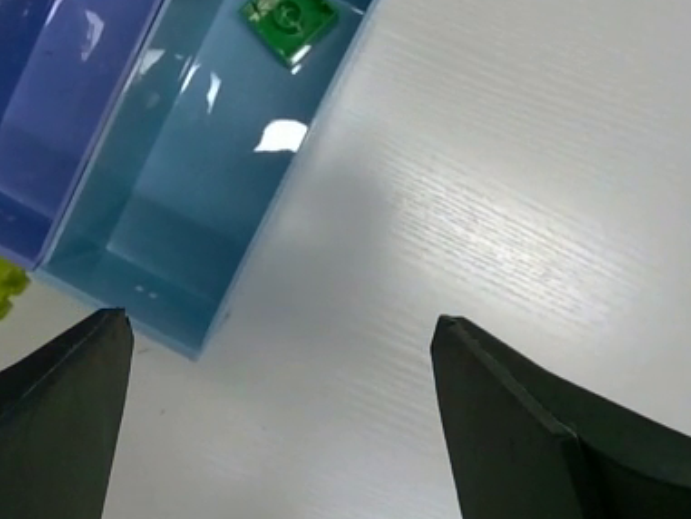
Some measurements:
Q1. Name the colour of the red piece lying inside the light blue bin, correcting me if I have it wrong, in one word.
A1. Green

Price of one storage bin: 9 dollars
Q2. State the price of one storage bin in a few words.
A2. 9 dollars

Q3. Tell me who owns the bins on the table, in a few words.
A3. Can't tell from the photo.

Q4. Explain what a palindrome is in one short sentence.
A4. A palindrome is a word or phrase that reads the same forwards and backwards.

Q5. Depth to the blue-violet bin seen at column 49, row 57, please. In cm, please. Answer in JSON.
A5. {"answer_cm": 33.3}

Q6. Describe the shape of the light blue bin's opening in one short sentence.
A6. It looks like a long rectangle with straight sides.

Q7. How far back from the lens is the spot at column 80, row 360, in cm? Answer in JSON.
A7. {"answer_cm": 11.5}

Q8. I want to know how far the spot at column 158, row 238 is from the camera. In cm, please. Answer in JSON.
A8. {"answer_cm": 34.3}

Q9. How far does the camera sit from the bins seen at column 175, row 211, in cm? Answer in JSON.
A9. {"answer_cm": 34.2}

